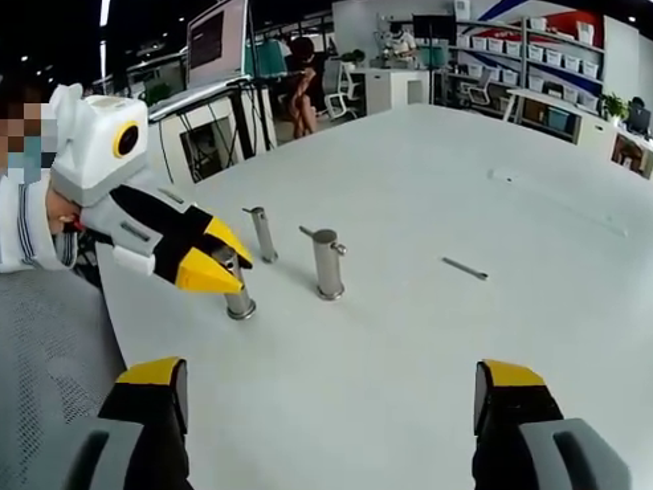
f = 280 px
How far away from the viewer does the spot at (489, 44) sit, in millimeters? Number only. 3346
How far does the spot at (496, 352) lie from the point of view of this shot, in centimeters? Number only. 18.6
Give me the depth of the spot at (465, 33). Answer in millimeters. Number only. 3542
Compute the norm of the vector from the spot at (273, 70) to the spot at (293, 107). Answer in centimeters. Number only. 49.4
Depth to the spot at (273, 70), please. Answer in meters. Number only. 1.538
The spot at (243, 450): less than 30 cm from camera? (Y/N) Y
